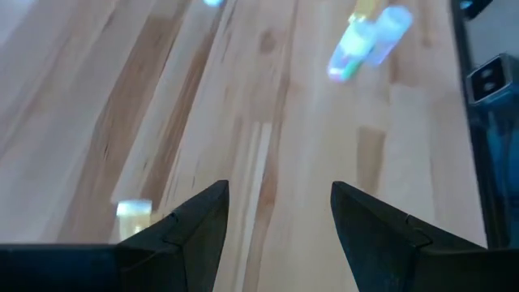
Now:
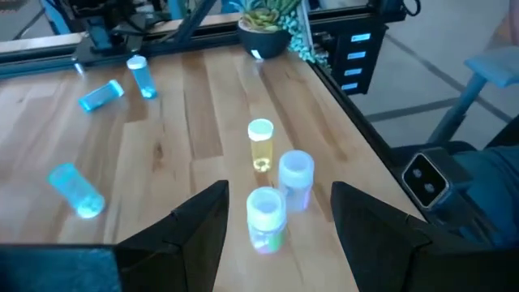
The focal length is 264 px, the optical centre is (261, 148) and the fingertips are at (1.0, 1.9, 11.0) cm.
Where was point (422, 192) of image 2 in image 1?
[480, 90]
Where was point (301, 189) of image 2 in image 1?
[385, 43]
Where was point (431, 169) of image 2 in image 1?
[500, 70]
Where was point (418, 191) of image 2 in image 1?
[476, 89]
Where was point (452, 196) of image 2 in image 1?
[504, 97]
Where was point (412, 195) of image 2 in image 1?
[468, 93]
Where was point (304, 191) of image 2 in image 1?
[387, 47]
